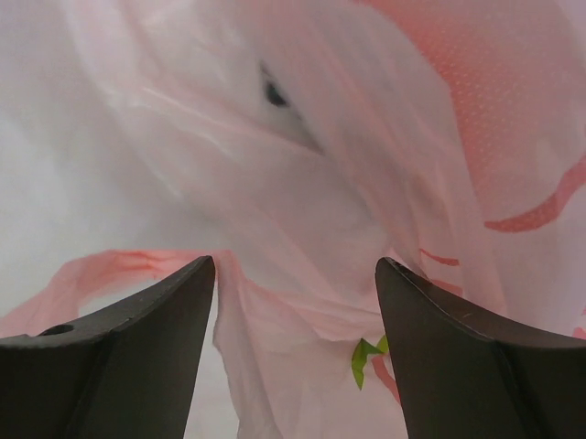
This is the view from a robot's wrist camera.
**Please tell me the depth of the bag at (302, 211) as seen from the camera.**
Its depth is about 23.1 centimetres.

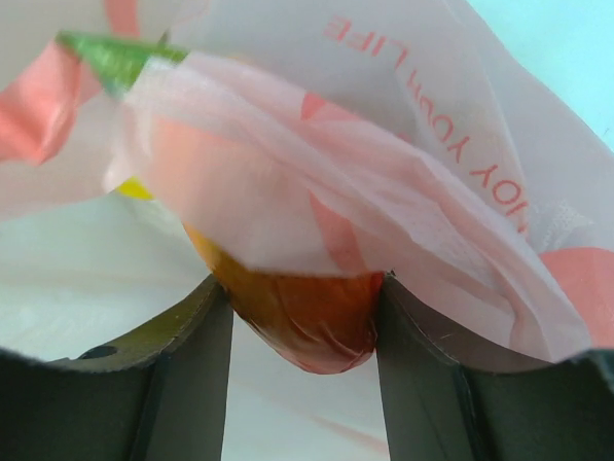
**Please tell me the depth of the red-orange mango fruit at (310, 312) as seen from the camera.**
Its depth is about 12.9 centimetres.

